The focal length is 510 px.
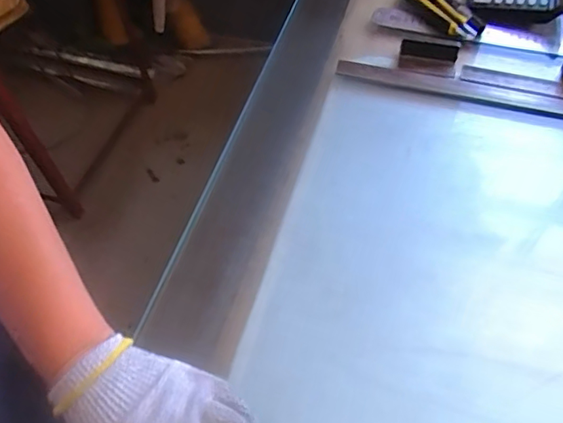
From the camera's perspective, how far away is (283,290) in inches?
19.38

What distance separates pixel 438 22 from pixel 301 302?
449 millimetres

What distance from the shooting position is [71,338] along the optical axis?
0.378m

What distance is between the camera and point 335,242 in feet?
1.706

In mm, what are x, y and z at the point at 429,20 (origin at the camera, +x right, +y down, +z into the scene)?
(205, -264, 702)

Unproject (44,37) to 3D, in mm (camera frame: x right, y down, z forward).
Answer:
(-841, -617, 1885)

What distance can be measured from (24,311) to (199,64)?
1.725 meters

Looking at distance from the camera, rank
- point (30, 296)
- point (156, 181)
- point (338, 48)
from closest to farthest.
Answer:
point (30, 296)
point (338, 48)
point (156, 181)

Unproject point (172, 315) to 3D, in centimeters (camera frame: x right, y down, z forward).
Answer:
(-9.7, 9.3, 45.9)

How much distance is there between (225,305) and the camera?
472 mm

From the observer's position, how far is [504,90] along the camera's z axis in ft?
2.044

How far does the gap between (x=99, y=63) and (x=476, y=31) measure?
153.4 centimetres

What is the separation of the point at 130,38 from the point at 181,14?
0.645ft

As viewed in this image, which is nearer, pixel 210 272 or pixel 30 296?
pixel 30 296

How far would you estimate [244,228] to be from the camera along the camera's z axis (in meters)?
0.524

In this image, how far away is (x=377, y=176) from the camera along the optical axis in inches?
22.02

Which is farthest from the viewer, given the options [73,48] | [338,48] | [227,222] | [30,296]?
[73,48]

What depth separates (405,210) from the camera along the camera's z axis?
534mm

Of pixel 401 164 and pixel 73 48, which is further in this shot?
pixel 73 48

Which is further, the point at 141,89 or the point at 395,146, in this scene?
the point at 141,89

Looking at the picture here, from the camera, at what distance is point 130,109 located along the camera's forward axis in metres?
1.800

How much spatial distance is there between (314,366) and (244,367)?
6.2 centimetres

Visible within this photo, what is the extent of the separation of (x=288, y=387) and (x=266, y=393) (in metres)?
0.020
